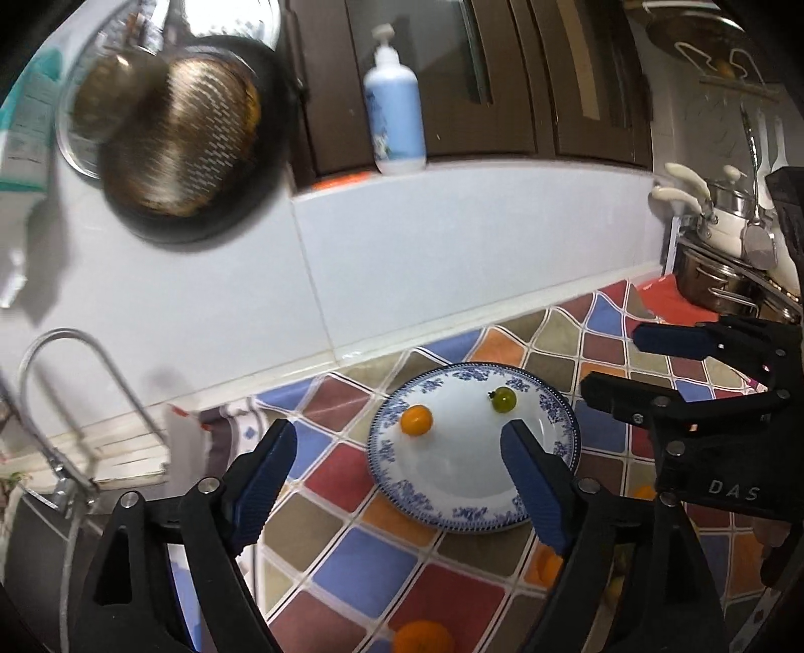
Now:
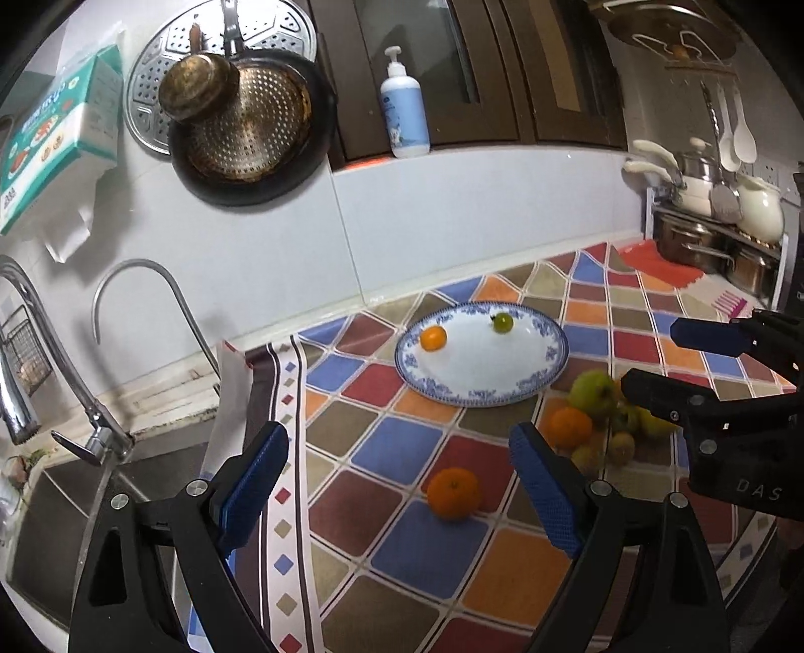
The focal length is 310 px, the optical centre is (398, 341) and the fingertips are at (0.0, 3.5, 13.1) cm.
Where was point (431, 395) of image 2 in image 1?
[406, 511]
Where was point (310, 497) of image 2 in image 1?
[269, 613]
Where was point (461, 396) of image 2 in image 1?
[443, 515]
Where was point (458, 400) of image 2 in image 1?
[439, 522]
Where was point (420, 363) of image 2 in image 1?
[397, 456]
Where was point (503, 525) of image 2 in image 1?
out of view
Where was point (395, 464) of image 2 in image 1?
[361, 592]
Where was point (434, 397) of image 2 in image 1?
[410, 514]
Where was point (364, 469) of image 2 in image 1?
[326, 592]
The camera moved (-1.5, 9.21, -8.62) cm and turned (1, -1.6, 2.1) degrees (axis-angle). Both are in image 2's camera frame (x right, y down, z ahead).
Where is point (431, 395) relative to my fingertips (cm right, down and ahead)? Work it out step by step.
Same point in image 1: (406, 511)
Lens distortion: too large to triangulate
Depth by eye ≈ 31.9 cm
Right of the camera = (x − centre x) × depth ÷ focal length = (431 − 398) × 31.9 ÷ 310 = 3.4 cm
Down from the camera = (y − centre y) × depth ÷ focal length = (395 − 341) × 31.9 ÷ 310 = 5.6 cm
Offset = (right, down, depth) − fingertips = (3.4, 5.6, 31.9) − (0.0, 3.5, 13.1) = (3.4, 2.1, 18.8) cm
If I closed now, would that point be between the fingertips? no
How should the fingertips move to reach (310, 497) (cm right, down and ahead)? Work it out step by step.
Same point in image 1: (269, 613)
Lens distortion: too large to triangulate
Depth by eye ≈ 25.0 cm
Right of the camera ≈ -8.1 cm
Down from the camera ≈ 14.4 cm
Offset = (right, down, depth) − fingertips = (-8.1, 14.4, 25.0) − (0.0, 3.5, 13.1) = (-8.1, 10.9, 11.9) cm
If I closed now, would that point be between the fingertips? no
